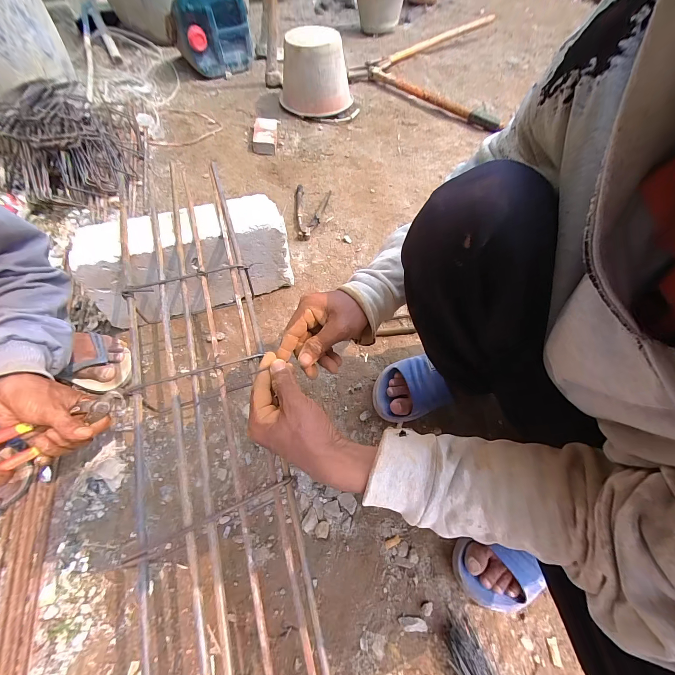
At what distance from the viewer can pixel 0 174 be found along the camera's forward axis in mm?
853

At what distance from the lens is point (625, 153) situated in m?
0.11

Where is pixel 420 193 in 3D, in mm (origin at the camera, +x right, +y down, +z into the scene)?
(265, -459, 928)

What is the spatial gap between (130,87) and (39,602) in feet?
5.09

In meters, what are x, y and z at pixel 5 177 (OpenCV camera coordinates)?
(-0.973, -0.469, 0.855)

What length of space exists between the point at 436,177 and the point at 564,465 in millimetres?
1004

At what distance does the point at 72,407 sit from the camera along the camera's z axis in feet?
1.22

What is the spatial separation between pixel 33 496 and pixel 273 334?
48.6cm

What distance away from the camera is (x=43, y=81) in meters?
0.81

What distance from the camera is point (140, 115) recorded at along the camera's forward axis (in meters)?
1.03

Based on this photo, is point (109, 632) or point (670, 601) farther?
point (109, 632)

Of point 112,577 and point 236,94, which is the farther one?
point 236,94

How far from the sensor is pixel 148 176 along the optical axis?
37.16 inches

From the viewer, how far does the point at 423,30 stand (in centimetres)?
185.4

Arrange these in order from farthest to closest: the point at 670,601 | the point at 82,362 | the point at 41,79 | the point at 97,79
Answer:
1. the point at 97,79
2. the point at 41,79
3. the point at 82,362
4. the point at 670,601

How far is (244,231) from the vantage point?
21.59 inches

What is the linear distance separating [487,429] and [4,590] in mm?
815

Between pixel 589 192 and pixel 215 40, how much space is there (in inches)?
57.99

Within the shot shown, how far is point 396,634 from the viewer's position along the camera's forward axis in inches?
16.51

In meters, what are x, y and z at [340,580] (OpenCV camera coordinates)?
(0.005, 0.376, 0.451)

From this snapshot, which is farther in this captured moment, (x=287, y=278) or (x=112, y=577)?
(x=287, y=278)

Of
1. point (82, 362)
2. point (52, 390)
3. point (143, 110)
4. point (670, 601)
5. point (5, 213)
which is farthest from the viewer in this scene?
point (143, 110)

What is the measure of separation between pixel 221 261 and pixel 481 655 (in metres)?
0.74
